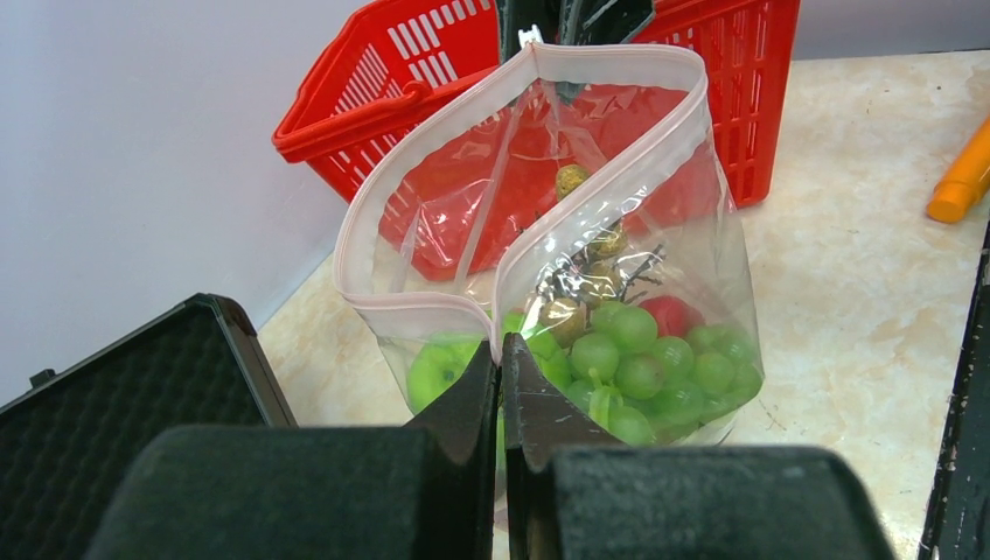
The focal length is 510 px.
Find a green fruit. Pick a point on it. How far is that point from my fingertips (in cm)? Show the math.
Where the fingertips would meet: at (503, 346), depth ≈ 14.9 cm
Green fruit: at (638, 373), depth ≈ 18.4 cm
Ahead = object depth − fingertip depth = 18.4 − 14.9 = 3.5 cm
Right of the fingertips ≈ 4.9 cm
Down from the fingertips ≈ 1.5 cm
Straight-line distance = √(ahead² + right² + down²) = √(3.5² + 4.9² + 1.5²) = 6.2 cm
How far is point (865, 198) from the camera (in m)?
0.458
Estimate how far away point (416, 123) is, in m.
0.409
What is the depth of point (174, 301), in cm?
63.2
